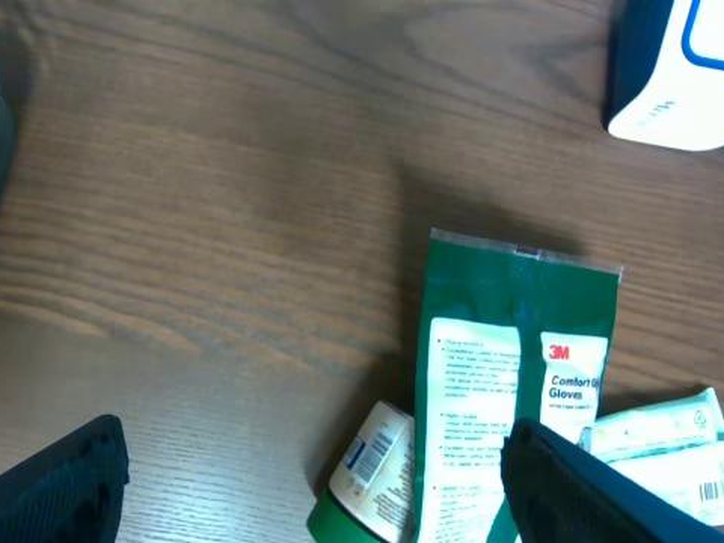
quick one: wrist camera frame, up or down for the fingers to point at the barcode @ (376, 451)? In the picture, down.
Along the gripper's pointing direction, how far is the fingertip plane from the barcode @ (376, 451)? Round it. Around 12 centimeters to go.
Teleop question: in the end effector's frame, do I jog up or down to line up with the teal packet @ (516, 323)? The gripper should go down.
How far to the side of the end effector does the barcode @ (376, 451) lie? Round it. 4 centimeters to the right, approximately.
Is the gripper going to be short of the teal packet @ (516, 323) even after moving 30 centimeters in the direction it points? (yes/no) no
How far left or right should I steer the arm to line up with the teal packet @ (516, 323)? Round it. Estimate: 11 centimeters to the right.
